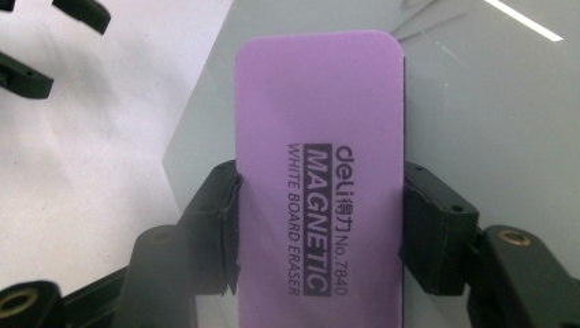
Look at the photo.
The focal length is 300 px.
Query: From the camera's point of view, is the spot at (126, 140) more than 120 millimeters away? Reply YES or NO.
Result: YES
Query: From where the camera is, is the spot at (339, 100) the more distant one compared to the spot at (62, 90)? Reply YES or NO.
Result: NO
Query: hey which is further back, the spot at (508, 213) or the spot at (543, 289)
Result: the spot at (508, 213)
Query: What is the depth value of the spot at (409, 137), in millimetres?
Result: about 102 millimeters
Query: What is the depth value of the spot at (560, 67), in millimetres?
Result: about 83 millimeters
